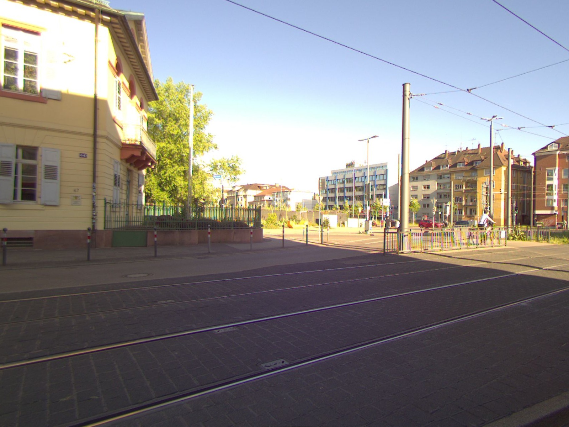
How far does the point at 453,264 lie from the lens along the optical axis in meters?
10.1

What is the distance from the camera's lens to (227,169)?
61.7 m

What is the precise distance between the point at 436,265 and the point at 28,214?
14072 mm

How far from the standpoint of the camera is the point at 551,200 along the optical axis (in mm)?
62588

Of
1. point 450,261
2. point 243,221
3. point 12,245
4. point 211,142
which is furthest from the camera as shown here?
point 211,142

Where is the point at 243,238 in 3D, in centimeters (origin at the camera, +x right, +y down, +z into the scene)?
(-207, 123, 1804)

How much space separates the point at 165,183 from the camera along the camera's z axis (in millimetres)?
55326

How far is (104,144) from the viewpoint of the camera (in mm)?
14537

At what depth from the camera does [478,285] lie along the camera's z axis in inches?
274

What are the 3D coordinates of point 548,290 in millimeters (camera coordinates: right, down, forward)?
(5122, 1438, 6515)

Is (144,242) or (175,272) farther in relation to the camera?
(144,242)

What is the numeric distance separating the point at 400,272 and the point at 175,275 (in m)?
5.37

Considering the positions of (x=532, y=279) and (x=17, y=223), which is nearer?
(x=532, y=279)

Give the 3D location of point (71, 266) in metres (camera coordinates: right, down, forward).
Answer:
(-5.80, 1.38, 9.84)

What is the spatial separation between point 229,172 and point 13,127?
157 feet

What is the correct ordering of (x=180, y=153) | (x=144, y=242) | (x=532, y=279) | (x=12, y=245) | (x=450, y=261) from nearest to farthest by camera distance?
(x=532, y=279), (x=450, y=261), (x=12, y=245), (x=144, y=242), (x=180, y=153)

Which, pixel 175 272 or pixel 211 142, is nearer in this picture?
pixel 175 272

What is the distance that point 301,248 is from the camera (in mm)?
14763

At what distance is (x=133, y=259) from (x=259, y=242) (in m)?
6.86

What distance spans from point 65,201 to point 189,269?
7.72m

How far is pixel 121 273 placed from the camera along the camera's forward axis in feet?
27.8

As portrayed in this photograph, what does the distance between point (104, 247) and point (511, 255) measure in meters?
15.2

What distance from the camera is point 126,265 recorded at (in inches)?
389
